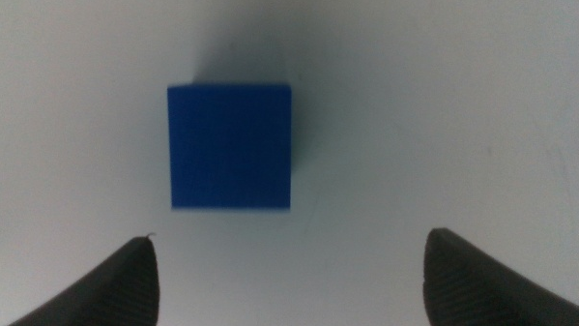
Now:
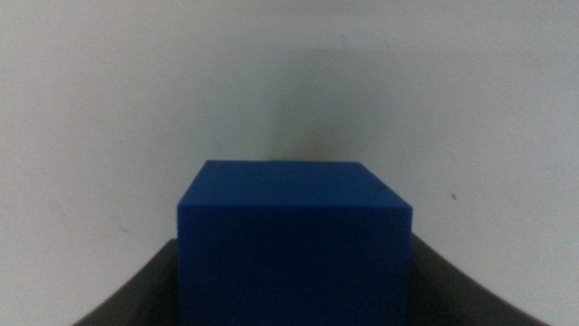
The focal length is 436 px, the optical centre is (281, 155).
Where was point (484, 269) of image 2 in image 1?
out of view
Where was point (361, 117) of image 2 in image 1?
out of view
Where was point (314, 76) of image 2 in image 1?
out of view
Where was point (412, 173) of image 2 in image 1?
out of view
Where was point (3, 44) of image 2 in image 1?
out of view
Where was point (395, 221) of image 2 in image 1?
on the gripper
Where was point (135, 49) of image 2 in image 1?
out of view
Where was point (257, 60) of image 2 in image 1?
out of view
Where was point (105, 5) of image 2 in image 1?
out of view
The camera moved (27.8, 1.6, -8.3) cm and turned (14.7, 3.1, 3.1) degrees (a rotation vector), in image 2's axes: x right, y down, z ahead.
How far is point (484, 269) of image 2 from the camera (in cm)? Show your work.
Match in image 1: out of view, so can't triangulate
Depth by eye ≈ 31.8 cm
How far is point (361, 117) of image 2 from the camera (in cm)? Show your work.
Match in image 1: out of view, so can't triangulate
Depth by eye ≈ 32.3 cm
